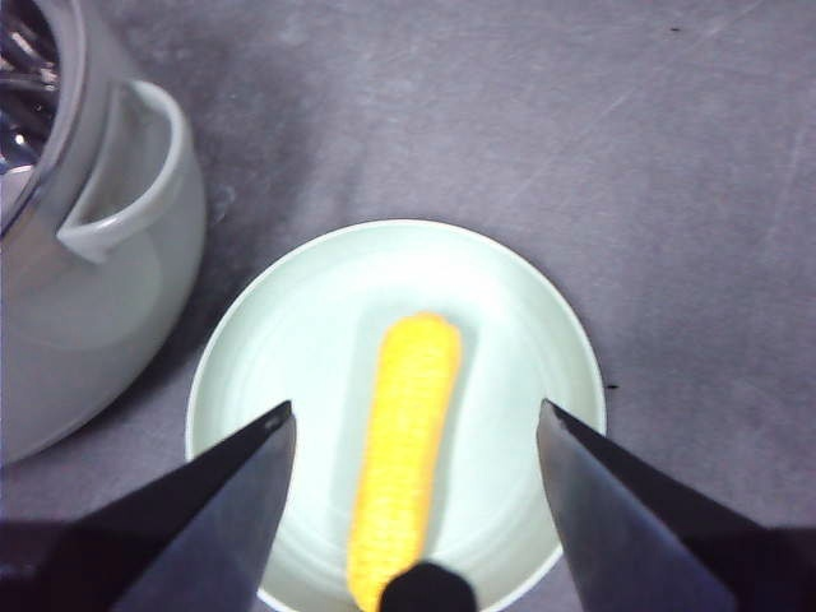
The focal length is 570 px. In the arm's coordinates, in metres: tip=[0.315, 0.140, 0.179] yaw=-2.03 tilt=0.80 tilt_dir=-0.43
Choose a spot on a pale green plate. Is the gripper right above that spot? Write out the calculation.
Pale green plate: pixel (298, 338)
Going straight down, the gripper lands at: (425, 488)
Error right in the image ≈ -0.069 m
Error up in the image ≈ 0.081 m
Image right, in the arm's axes = (cos(yaw), sin(yaw)) = (cos(-2.03), sin(-2.03)) = (-0.443, -0.896)
Image up, in the arm's axes = (-sin(yaw), cos(yaw)) = (0.896, -0.443)
Move = error right × image right + error up × image up = -0.069 × (-0.443, -0.896) + 0.081 × (0.896, -0.443) = (0.103, 0.026) m
Goal = tip + move = (0.315, 0.140) + (0.103, 0.026) = (0.418, 0.166) m
Length of the move = √(0.103² + 0.026²) = 0.106 m
Lined up (within 0.02 m)? 0.106 ≥ 0.02, so no
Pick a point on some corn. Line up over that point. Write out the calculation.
Corn: pixel (421, 349)
Going straight down, the gripper lands at: (425, 488)
Error right in the image ≈ -0.002 m
Error up in the image ≈ 0.062 m
Image right, in the arm's axes = (cos(yaw), sin(yaw)) = (cos(-2.03), sin(-2.03)) = (-0.443, -0.896)
Image up, in the arm's axes = (-sin(yaw), cos(yaw)) = (0.896, -0.443)
Move = error right × image right + error up × image up = -0.002 × (-0.443, -0.896) + 0.062 × (0.896, -0.443) = (0.056, -0.026) m
Goal = tip + move = (0.315, 0.140) + (0.056, -0.026) = (0.371, 0.114) m
Length of the move = √(0.056² + (-0.026)²) = 0.062 m
Lined up before the move (within 0.02 m)? 0.062 ≥ 0.02, so no
